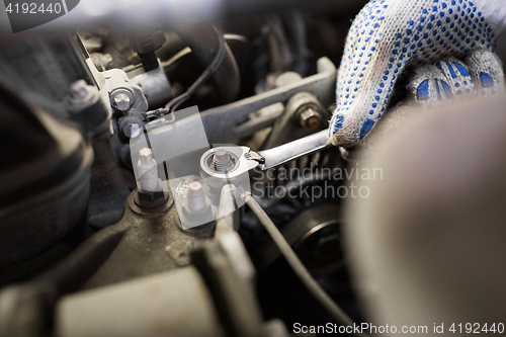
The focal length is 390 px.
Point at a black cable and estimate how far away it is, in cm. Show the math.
Pixel: (194, 85)
Edge pixels: (148, 120), (225, 48)
Size in the image = sqrt((225 - 148)^2 + (120 - 48)^2) = 105 px
Actual size: about 8.0 cm
Distance = focal length * actual size / size in the image = 390 * 8.0 / 105 = 29.7 cm
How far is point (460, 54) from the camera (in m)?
0.28
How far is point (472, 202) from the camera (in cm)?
17.5
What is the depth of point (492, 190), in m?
0.18
